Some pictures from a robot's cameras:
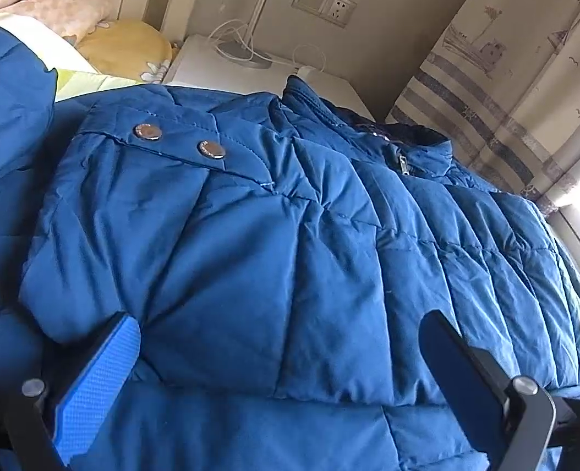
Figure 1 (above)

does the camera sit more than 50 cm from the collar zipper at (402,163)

nope

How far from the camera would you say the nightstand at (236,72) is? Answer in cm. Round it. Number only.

70

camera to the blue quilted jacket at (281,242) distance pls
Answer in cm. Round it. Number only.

13

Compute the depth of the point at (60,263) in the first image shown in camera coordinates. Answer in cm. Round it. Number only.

9

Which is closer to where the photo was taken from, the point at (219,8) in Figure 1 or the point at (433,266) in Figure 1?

point at (433,266) in Figure 1

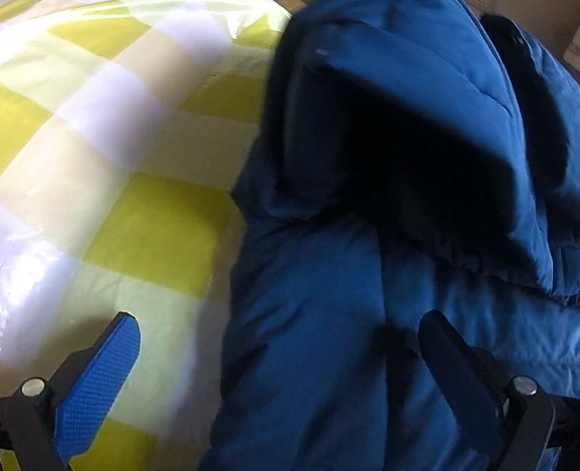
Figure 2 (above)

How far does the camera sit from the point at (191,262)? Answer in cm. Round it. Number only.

14

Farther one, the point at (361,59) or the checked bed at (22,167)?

checked bed at (22,167)

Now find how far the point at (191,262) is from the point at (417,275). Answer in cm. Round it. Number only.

9

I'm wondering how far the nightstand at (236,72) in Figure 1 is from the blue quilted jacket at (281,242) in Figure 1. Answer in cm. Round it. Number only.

69

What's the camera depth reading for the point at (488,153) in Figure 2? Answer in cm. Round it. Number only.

8

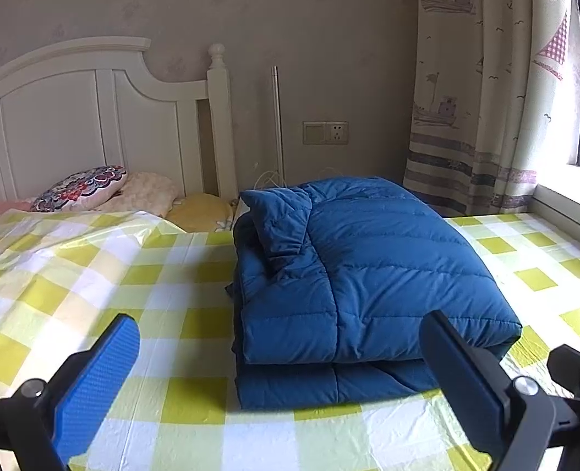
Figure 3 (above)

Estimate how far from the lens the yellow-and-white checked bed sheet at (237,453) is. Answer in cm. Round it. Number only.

23

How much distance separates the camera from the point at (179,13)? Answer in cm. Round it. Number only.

100

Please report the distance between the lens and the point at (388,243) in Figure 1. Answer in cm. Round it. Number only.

16

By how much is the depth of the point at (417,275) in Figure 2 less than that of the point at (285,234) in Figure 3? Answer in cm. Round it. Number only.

21

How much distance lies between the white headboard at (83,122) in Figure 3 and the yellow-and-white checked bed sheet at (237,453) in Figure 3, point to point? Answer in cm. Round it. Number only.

130

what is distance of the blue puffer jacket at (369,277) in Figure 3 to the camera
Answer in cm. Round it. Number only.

27

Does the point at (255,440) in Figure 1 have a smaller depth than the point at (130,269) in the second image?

yep

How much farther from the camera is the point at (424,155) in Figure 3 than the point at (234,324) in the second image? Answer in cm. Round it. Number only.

89

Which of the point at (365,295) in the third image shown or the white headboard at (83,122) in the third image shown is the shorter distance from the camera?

point at (365,295) in the third image shown

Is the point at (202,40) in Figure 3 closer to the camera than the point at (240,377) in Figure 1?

nope

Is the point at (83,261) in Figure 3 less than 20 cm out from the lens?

nope

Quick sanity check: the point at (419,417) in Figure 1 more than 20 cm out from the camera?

nope

